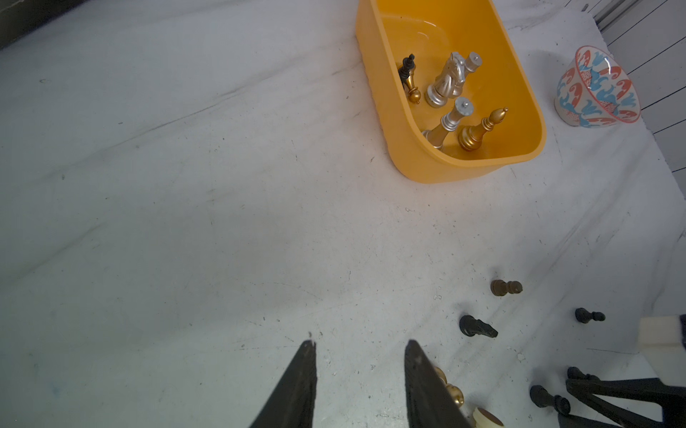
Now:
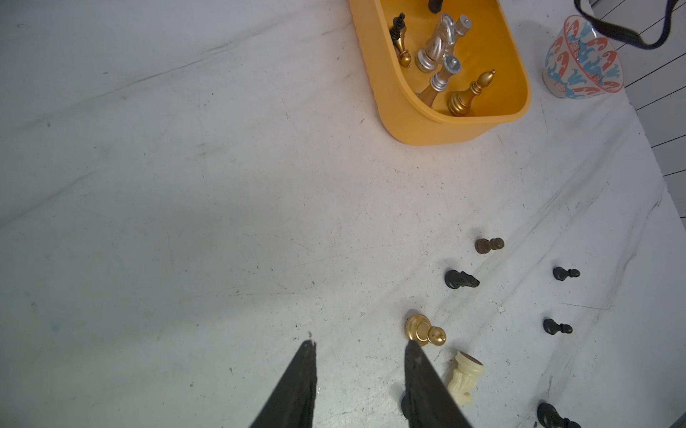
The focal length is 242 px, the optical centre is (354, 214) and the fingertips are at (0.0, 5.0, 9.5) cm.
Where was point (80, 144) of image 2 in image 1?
[92, 196]
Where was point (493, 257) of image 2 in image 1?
[510, 299]
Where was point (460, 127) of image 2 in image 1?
[470, 169]
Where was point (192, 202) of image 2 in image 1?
[200, 250]
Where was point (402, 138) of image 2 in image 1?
[412, 176]
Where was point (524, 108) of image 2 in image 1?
[538, 148]
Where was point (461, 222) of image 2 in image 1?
[475, 262]
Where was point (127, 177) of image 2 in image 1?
[136, 227]
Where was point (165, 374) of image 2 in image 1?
out of view
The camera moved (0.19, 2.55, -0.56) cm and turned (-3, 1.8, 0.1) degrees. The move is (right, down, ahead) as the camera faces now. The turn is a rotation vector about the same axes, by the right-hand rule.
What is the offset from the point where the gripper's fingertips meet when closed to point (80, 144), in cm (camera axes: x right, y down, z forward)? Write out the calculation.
Same point in image 1: (92, 196)
Lens distortion: small, but non-square pixels can throw off triangulation
Depth ≈ 17.0 cm
Right of the camera ≈ -19.4 cm
Down from the camera ≈ -4.6 cm
Offset = (right, down, depth) - fingertips = (-19.4, -4.6, 17.0) - (0.0, 5.0, 9.5) = (-19.4, -9.6, 7.5) cm
Would closing now pinch that exact spot? no
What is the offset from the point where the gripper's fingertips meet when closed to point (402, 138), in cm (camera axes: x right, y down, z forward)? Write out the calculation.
Same point in image 1: (412, 176)
Lens distortion: small, but non-square pixels can throw off triangulation
Depth ≈ 24.7 cm
Right of the camera ≈ 4.9 cm
Down from the camera ≈ -7.3 cm
Offset = (right, down, depth) - fingertips = (4.9, -7.3, 24.7) - (0.0, 5.0, 9.5) = (4.9, -12.3, 15.2) cm
Would closing now pinch that exact spot? no
